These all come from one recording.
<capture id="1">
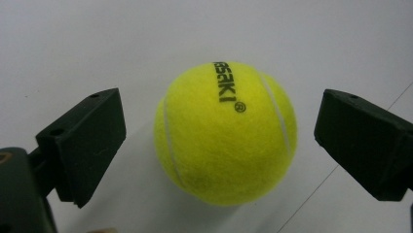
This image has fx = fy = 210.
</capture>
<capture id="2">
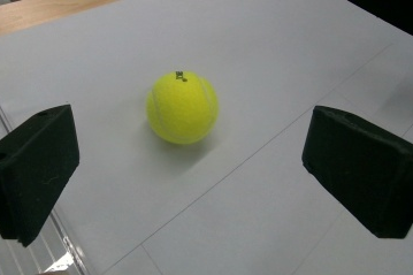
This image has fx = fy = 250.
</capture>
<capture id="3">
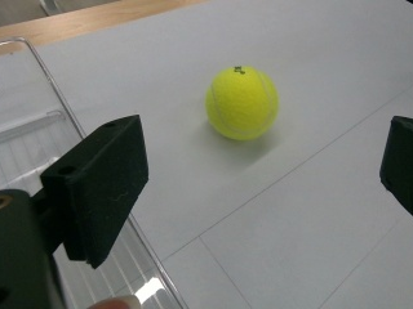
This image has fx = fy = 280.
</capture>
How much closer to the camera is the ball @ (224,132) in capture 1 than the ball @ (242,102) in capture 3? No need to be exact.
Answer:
0.16m
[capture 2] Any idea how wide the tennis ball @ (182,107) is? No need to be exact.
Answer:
0.06m
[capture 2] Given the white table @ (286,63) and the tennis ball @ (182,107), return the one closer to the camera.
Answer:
the tennis ball
